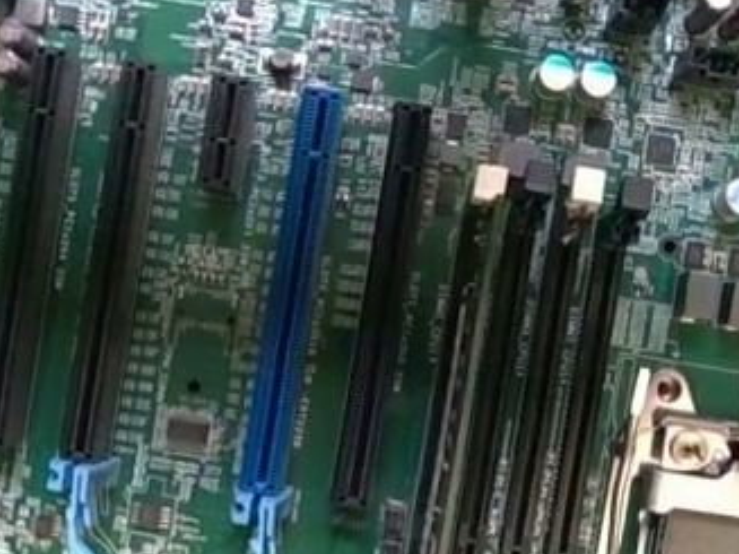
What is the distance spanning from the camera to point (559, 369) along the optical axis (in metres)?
0.200

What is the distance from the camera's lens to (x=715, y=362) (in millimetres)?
204

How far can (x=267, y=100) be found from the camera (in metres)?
0.208

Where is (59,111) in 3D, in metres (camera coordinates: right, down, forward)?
(-0.070, -0.037, 0.203)

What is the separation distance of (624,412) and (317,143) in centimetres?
9.2

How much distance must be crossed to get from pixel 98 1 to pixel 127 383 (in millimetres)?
89

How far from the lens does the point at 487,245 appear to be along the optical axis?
0.198 m

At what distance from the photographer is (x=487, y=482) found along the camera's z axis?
0.198 m

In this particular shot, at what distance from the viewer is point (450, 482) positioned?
0.199 m

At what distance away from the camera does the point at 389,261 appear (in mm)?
195

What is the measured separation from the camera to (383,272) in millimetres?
195

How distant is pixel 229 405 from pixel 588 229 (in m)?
0.090

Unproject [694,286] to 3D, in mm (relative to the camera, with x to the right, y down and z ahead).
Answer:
(72, 2, 199)

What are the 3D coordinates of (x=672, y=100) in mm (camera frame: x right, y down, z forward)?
(69, -40, 208)

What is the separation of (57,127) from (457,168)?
91 millimetres

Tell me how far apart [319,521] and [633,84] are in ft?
0.404

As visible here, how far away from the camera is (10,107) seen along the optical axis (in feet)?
0.677
